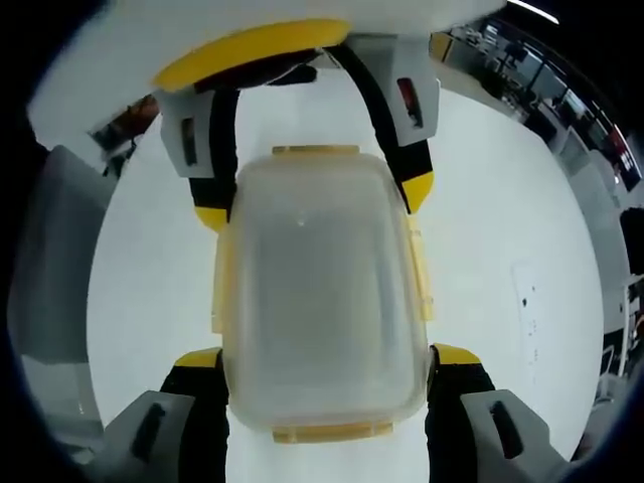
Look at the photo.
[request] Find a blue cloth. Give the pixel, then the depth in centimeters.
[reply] Not in view
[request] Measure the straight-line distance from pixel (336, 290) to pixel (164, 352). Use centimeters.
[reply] Around 17.9 centimeters
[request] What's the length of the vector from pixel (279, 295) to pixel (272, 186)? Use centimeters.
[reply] Around 7.8 centimeters
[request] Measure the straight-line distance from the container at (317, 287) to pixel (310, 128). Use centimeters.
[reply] Around 22.0 centimeters
